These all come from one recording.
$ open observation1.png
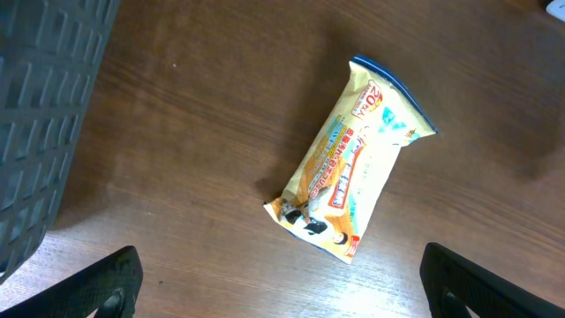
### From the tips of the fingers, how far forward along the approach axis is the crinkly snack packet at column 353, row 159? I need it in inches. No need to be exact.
9

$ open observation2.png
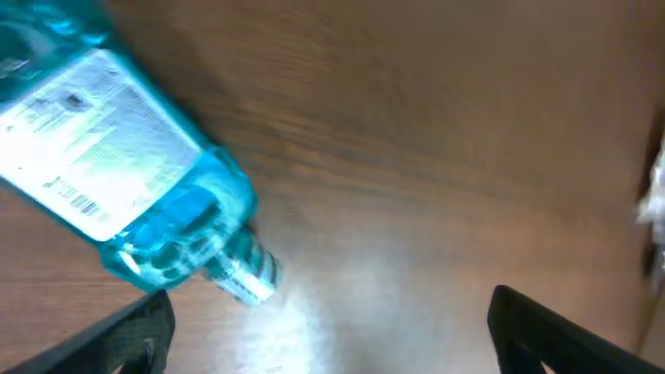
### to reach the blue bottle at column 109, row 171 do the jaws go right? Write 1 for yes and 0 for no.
0

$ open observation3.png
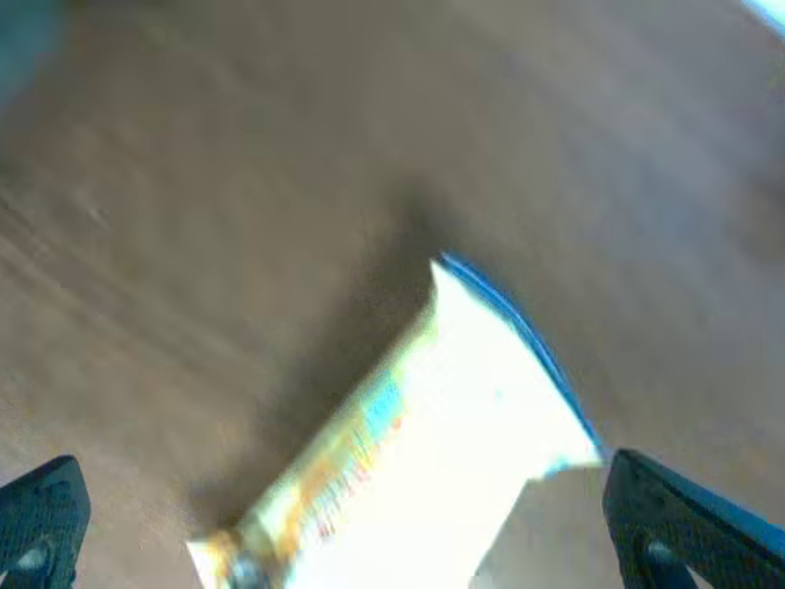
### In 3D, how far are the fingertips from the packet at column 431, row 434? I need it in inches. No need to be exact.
7

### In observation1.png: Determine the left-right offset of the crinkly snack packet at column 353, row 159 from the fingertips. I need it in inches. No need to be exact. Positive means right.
+3

